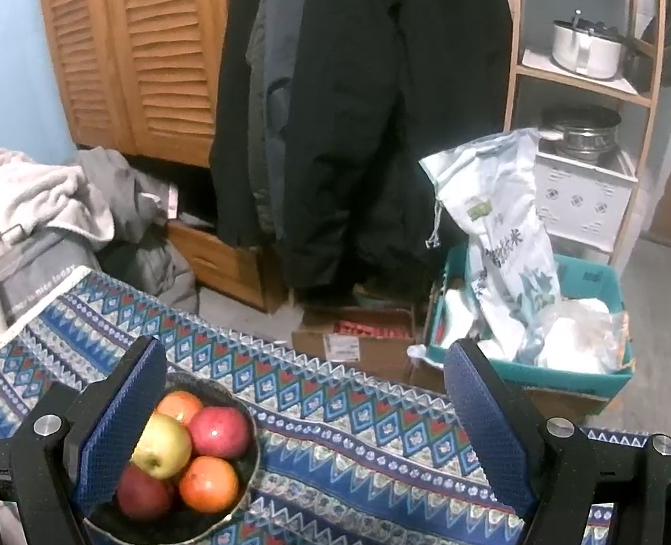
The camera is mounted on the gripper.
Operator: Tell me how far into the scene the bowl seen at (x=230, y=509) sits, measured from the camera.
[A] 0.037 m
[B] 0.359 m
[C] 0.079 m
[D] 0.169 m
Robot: B
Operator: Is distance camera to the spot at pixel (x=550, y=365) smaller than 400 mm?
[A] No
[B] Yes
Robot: A
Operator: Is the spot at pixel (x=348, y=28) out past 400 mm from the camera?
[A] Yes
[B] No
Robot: A
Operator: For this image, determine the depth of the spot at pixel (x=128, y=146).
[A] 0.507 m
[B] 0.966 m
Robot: B
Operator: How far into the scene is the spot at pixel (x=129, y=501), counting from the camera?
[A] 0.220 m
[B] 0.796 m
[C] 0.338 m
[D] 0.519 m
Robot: C
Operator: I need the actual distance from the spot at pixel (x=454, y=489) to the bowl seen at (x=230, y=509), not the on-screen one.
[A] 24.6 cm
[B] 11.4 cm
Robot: A
